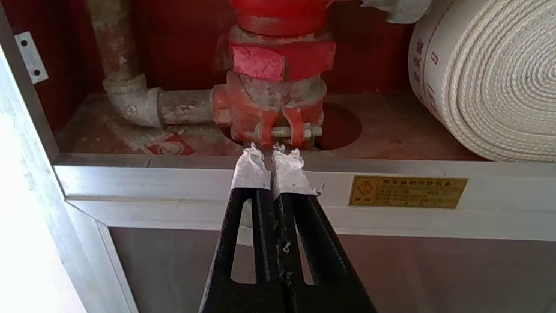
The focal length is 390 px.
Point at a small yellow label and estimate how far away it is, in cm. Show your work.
Pixel: (406, 191)
Opposite edges: (351, 190), (462, 193)
Size in the image = √((462 − 351)² + (193 − 190)²) = 111 px
Actual size ≈ 9.4 cm
Depth = focal length × actual size / size in the image = 390 × 9.4 / 111 = 33.0 cm
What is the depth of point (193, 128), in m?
0.414
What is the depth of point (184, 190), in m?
0.354
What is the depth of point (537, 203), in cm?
32.8
